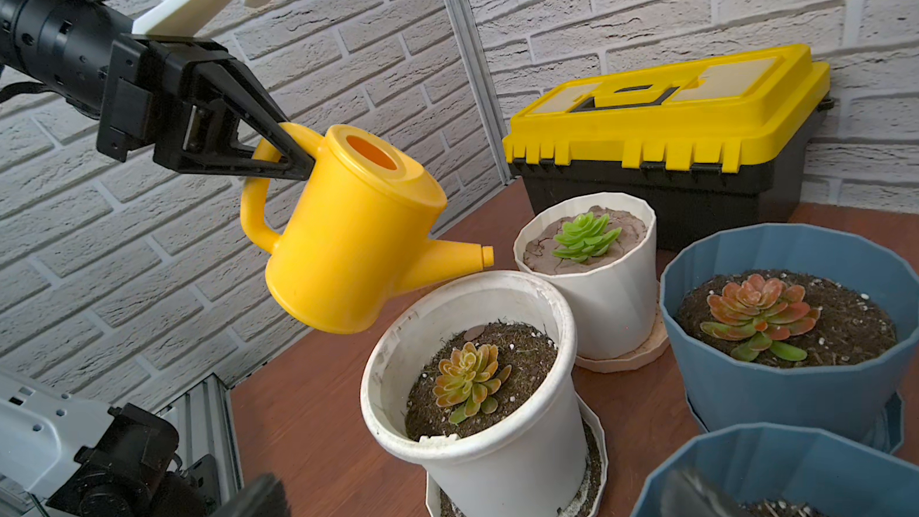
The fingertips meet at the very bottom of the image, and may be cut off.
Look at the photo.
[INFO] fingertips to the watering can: 8.0 inches
